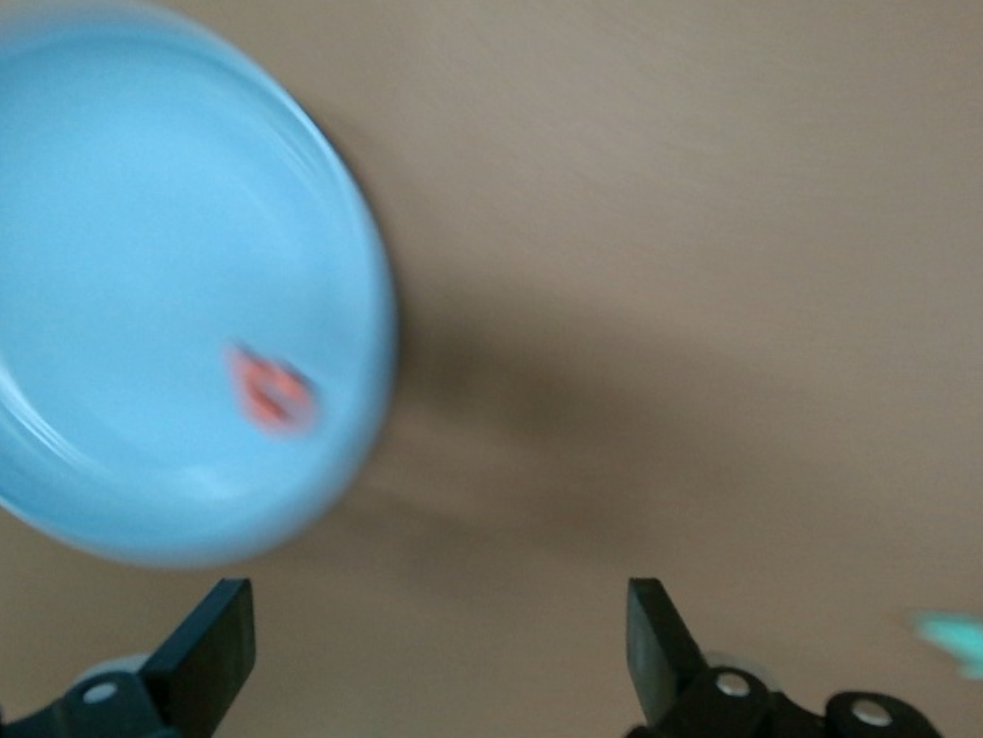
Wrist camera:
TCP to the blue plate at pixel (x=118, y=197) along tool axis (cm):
8.6
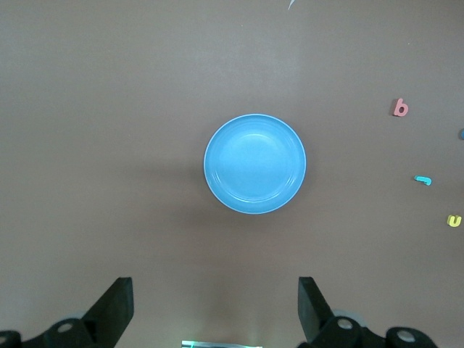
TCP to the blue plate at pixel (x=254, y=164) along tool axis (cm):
40.4
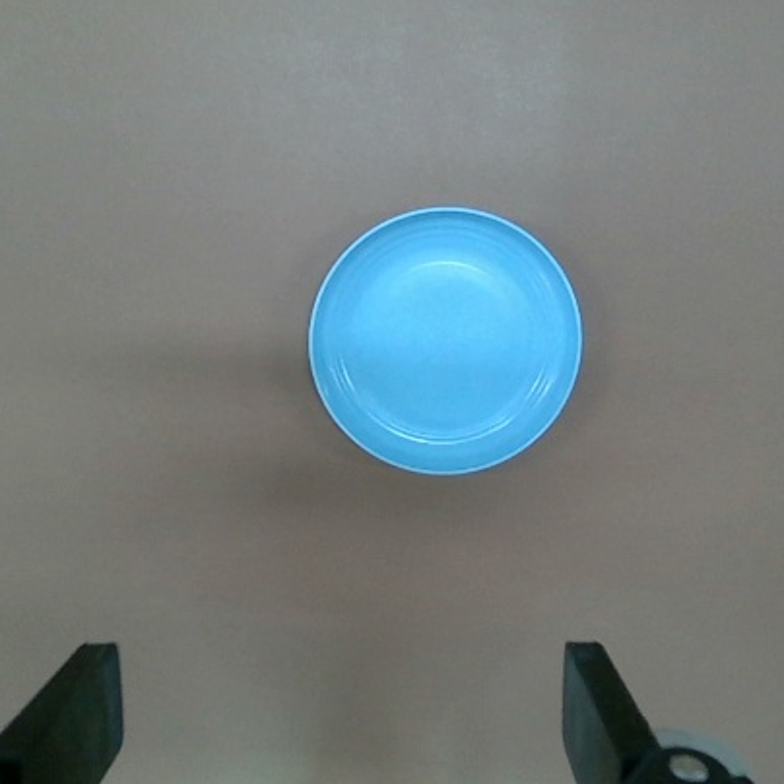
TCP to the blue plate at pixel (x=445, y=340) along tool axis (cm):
40.5
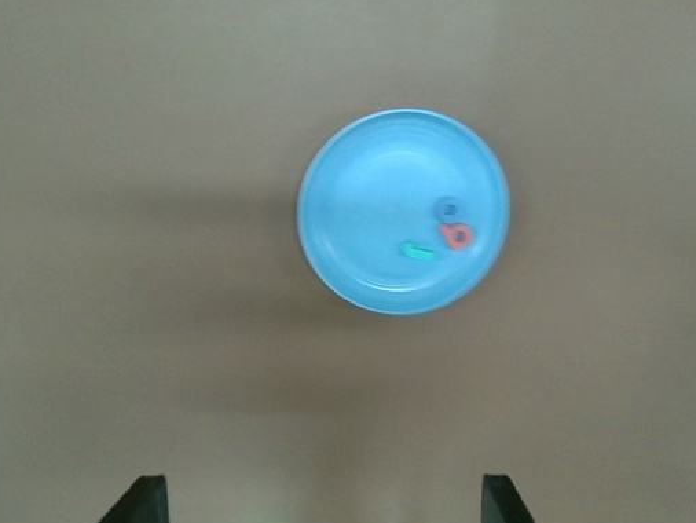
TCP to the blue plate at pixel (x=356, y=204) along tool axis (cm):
36.2
